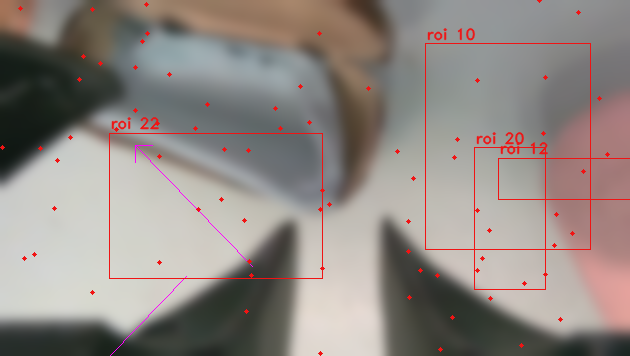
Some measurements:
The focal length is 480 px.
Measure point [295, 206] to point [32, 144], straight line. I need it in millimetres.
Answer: roughly 100 mm
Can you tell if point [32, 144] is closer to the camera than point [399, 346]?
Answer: no
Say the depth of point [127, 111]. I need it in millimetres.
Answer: roughly 213 mm
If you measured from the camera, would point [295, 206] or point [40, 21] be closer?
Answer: point [295, 206]
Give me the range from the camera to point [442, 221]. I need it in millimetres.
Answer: roughly 192 mm
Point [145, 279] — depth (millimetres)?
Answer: roughly 270 mm
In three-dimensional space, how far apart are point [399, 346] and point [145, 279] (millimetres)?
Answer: roughly 205 mm
